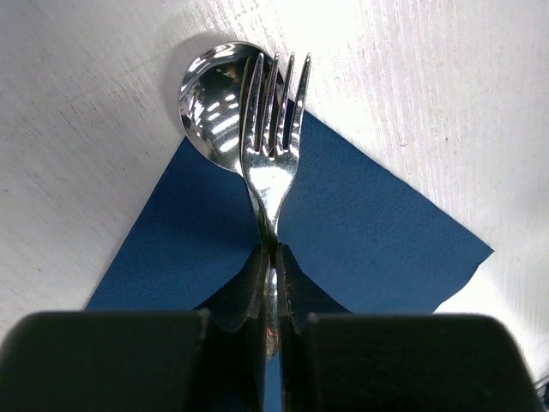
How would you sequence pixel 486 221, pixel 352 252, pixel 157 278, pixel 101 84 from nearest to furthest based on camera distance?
pixel 101 84
pixel 157 278
pixel 352 252
pixel 486 221

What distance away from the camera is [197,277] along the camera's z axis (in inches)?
6.17

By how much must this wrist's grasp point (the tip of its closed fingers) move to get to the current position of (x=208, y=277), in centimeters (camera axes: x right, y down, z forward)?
(-3.0, 1.4, 0.9)

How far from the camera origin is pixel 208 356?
3.5 cm

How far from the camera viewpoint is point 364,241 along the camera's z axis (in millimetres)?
177

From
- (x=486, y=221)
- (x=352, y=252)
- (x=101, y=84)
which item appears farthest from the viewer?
(x=486, y=221)

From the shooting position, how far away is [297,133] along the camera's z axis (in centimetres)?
12.7

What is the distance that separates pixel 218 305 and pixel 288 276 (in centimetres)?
2.7

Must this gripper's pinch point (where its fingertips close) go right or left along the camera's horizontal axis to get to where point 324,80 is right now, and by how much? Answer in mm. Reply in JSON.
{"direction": "right", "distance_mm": 20}

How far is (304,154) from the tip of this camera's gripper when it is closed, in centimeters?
4.4

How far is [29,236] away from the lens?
0.404 feet

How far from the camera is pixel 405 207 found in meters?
0.174

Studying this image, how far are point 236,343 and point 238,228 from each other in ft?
0.346

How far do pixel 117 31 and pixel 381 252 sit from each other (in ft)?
0.513

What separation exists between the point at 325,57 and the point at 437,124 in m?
0.066

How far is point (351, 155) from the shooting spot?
5.81 inches

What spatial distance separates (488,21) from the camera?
5.33 inches

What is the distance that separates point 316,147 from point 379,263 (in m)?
0.086

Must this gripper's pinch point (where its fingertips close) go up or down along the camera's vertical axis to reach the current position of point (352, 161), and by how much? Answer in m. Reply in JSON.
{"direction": "up", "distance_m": 0.039}

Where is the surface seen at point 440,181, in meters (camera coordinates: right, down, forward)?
(0.085, -0.015, 0.173)

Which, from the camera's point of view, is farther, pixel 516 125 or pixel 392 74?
pixel 516 125

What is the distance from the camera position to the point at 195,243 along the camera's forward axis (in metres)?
0.146

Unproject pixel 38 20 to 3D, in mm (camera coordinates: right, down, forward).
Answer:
(-67, -54, 93)

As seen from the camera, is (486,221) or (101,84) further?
(486,221)

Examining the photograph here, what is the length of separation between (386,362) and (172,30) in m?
0.110

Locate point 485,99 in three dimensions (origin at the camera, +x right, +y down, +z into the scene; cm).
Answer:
(9.7, -5.2, 15.5)

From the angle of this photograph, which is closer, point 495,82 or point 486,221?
point 495,82
